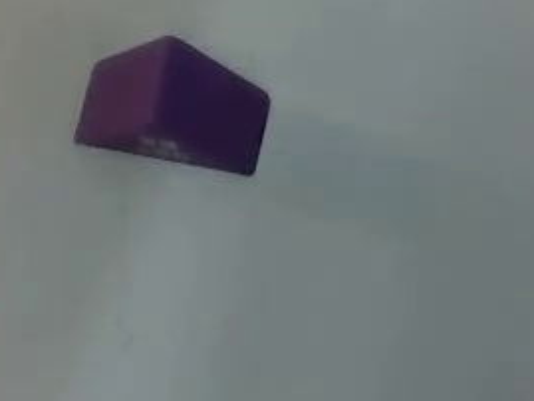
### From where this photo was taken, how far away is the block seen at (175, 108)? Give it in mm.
360mm

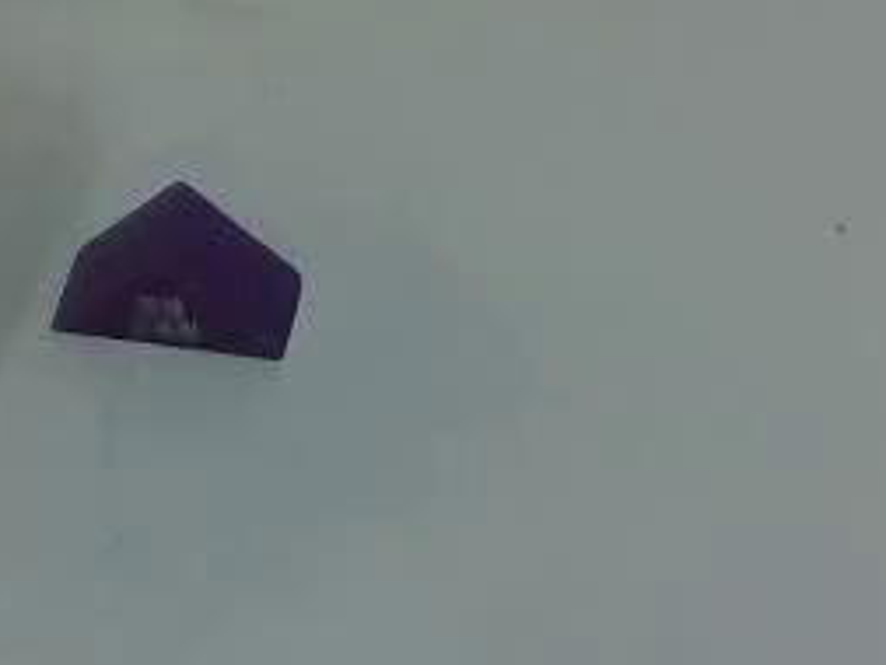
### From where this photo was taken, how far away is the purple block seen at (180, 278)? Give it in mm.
500mm

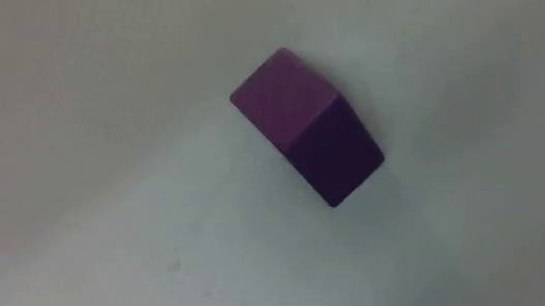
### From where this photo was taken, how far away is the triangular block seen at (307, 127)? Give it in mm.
205mm

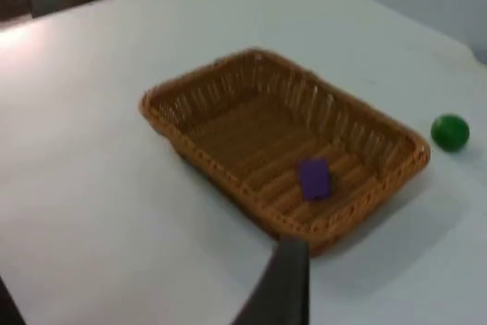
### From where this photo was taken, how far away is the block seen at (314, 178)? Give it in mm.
593mm

